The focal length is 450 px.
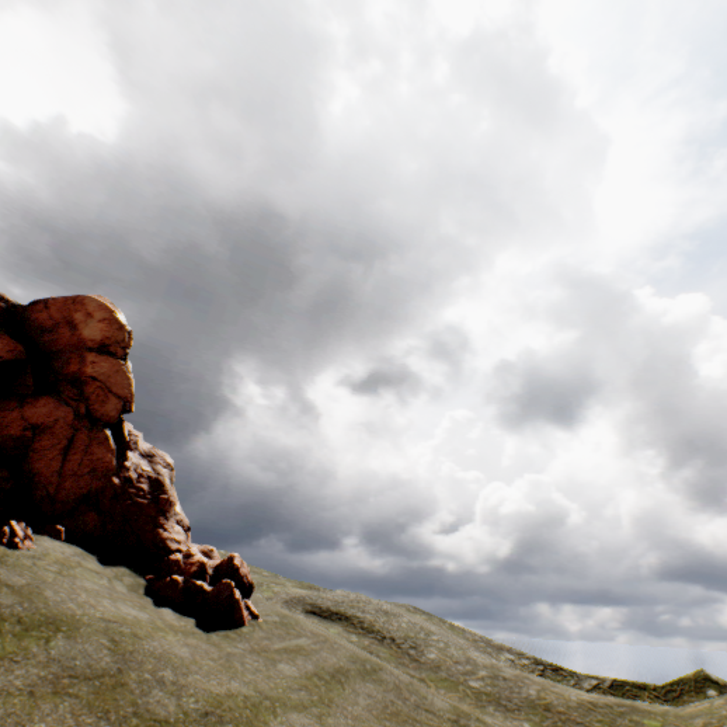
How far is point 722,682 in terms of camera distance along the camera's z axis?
4003 centimetres

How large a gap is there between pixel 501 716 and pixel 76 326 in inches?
1087

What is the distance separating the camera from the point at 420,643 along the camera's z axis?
3189cm

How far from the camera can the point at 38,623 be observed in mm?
8591

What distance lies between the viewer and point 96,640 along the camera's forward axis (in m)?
8.80

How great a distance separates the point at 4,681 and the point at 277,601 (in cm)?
3340

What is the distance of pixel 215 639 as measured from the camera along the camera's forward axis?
11605mm

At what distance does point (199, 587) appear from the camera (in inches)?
526

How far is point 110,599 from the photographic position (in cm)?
1113

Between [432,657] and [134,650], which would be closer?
[134,650]

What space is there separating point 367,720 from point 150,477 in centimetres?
1174

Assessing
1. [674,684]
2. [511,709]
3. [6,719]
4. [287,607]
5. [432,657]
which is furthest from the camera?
[674,684]

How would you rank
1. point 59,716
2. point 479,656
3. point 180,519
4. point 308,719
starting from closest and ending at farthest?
point 59,716
point 308,719
point 180,519
point 479,656

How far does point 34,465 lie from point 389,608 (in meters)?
31.5

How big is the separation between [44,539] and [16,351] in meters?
5.79

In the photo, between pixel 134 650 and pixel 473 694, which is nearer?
pixel 134 650

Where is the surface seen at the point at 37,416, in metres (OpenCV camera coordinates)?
(-9.62, 1.60, 13.85)

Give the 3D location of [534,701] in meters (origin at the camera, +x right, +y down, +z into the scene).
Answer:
(9.95, 19.59, 25.19)

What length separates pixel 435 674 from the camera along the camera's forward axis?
27193 millimetres

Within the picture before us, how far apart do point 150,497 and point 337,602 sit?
26035 mm

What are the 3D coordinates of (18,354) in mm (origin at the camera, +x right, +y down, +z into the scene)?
(-10561, -240, 14456)

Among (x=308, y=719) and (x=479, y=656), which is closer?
(x=308, y=719)

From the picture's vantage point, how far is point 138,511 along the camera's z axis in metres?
16.2
